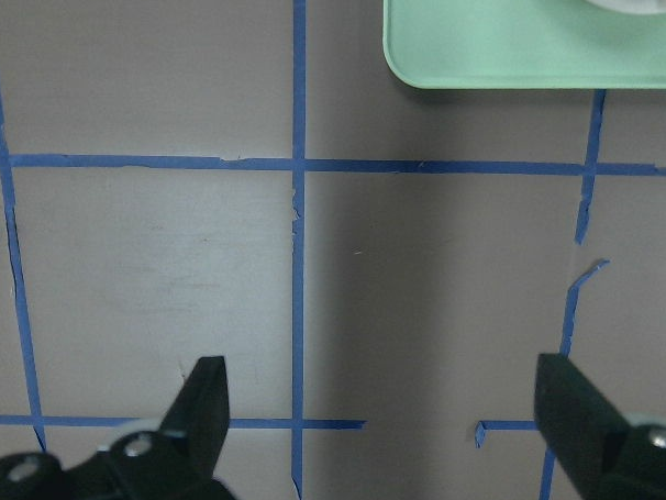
What distance is the point at <664, 350> from the camera at (cm)? Format: JSON -> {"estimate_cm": 45.7}
Compute the norm of the vector from the point at <481, 413> to the point at <664, 350>. Measure in cm. Format: JSON -> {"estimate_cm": 17.3}
I'd like the distance from the camera to the point at <37, 400>. Measure in cm. Format: JSON -> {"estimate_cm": 47.3}
Please tell me the depth of the point at <506, 421> as seen from the camera. Measure in cm. Format: JSON -> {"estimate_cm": 47.7}
Measure how far the point at <143, 93> and the point at <37, 400> are from each other. Measure in cm. Format: JSON -> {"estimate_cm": 29.3}
is the point at <167, 20> nearer to camera compared to the point at <481, 413>
Format: JSON -> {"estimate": true}
